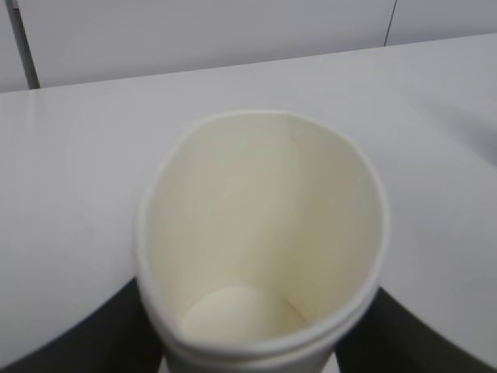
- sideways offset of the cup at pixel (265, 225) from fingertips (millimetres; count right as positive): 4
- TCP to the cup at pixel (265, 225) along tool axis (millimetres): 26
